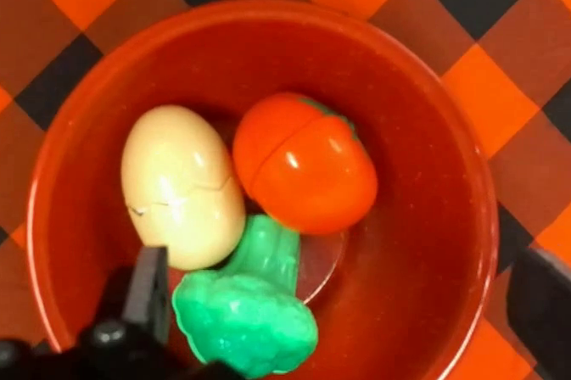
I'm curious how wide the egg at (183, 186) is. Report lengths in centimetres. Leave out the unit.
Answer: 4.2
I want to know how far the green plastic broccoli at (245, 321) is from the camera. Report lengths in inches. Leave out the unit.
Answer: 8.4
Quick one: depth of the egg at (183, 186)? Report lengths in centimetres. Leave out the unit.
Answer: 22.7
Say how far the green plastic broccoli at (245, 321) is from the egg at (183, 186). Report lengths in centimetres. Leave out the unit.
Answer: 5.3
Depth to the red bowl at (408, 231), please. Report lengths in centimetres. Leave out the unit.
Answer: 24.6
